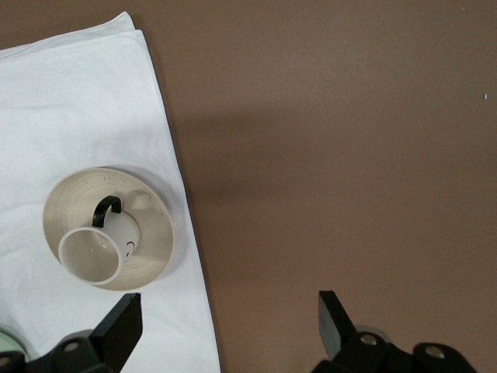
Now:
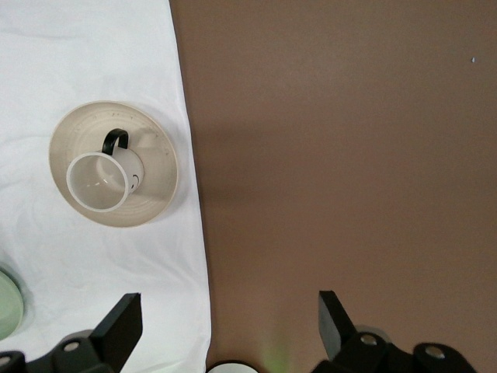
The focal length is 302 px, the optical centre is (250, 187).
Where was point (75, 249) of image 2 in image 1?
[78, 311]
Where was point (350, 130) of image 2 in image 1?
[353, 178]
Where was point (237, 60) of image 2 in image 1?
[227, 115]
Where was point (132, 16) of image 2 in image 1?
[115, 80]
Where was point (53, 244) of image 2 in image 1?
[56, 306]
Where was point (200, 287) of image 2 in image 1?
[207, 343]
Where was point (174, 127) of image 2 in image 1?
[167, 188]
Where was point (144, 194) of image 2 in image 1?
[143, 254]
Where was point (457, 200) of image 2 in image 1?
[477, 244]
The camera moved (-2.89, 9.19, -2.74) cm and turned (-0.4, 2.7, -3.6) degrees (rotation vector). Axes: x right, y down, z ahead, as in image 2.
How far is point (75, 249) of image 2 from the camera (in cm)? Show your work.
Same point in image 1: (78, 311)
Lens distortion: small
Corrected for the turn = (78, 311) rotated by (0.4, -2.7, 3.6) degrees = (51, 300)
Shift in y = 300 - 249 = 51 px
Pixels from centre = 300 - 187 = 113 px
Depth = (focal length * move down - pixels from centre * move ahead) / shift = (302 * 9.19 - 113 * (-2.74)) / 51 = (2775.38 - (-309.62)) / 51 = 3085 / 51 = 60.5 cm
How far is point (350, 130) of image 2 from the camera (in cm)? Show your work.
Same point in image 1: (353, 178)
Lens distortion: small
Corrected for the turn = (353, 178) rotated by (0.4, -2.7, 3.6) degrees = (338, 182)
Shift in y = 182 - 130 = 52 px
Pixels from centre = 182 - 187 = -5 px
Depth = (focal length * move down - pixels from centre * move ahead) / shift = (302 * 9.19 - (-5) * (-2.74)) / 52 = (2775.38 - 13.7) / 52 = 2761.68 / 52 = 53.1 cm
